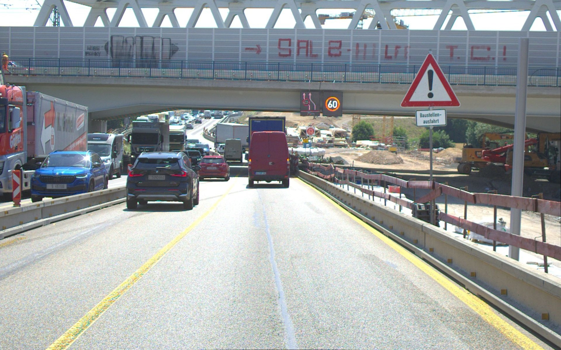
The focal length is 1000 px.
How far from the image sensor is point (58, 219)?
21.8 metres

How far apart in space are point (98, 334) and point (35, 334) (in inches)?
20.9

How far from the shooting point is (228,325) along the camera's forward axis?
9039mm

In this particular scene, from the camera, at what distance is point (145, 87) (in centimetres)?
7261

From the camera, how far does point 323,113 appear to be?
67922mm

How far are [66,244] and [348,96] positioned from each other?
171 feet

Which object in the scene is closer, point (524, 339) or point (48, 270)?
point (524, 339)

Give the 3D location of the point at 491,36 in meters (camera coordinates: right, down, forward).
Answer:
(16.69, -10.55, 78.41)

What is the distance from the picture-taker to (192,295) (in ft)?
35.6

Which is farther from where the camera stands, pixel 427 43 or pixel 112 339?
pixel 427 43

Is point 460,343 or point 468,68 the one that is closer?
point 460,343

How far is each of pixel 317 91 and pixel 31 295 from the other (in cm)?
5800

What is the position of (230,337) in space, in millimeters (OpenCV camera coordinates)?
(-402, 1392, 8416)

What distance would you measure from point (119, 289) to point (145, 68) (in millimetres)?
63759

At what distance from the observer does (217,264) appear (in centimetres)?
1418

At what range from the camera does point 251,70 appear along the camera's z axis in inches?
2839

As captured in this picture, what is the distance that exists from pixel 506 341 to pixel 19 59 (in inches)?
2716

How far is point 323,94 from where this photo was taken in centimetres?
6817

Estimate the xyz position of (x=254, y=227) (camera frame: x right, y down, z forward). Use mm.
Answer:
(-512, 1179, 21208)

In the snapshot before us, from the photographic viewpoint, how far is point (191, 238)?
60.5 ft

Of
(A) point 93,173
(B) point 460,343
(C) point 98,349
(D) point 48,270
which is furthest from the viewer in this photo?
(A) point 93,173

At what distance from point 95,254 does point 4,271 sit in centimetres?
250

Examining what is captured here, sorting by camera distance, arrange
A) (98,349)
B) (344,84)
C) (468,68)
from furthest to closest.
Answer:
(468,68), (344,84), (98,349)
